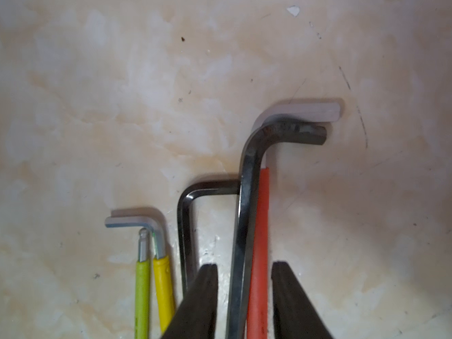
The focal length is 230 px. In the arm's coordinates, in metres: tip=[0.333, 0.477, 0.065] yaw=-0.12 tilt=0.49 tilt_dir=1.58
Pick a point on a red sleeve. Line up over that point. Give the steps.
Red sleeve: at (259, 250)
Going straight down, the gripper lands at: (252, 251)
Error right in the image ≈ 0.004 m
Error up in the image ≈ -0.001 m
Image right, in the arm's axes = (cos(yaw), sin(yaw)) = (cos(-0.12), sin(-0.12)) = (0.993, -0.120)
Image up, in the arm's axes = (-sin(yaw), cos(yaw)) = (0.120, 0.993)
Move = error right × image right + error up × image up = 0.004 × (0.993, -0.120) + (-0.001) × (0.120, 0.993) = (0.004, -0.001) m
Goal = tip + move = (0.333, 0.477) + (0.004, -0.001) = (0.337, 0.476) m
Distance to move = √(0.004² + (-0.001)²) = 0.004 m
Already lined up (within 0.02 m)? 0.004 < 0.02, so yes
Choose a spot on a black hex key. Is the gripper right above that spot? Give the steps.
Black hex key: at (246, 198)
Going straight down, the gripper lands at: (252, 251)
Error right in the image ≈ -0.003 m
Error up in the image ≈ 0.029 m
Image right, in the arm's axes = (cos(yaw), sin(yaw)) = (cos(-0.12), sin(-0.12)) = (0.993, -0.120)
Image up, in the arm's axes = (-sin(yaw), cos(yaw)) = (0.120, 0.993)
Move = error right × image right + error up × image up = -0.003 × (0.993, -0.120) + 0.029 × (0.120, 0.993) = (0.001, 0.029) m
Goal = tip + move = (0.333, 0.477) + (0.001, 0.029) = (0.334, 0.506) m
Distance to move = √(0.001² + 0.029²) = 0.029 m
Lined up (within 0.02 m)? 0.029 ≥ 0.02, so no
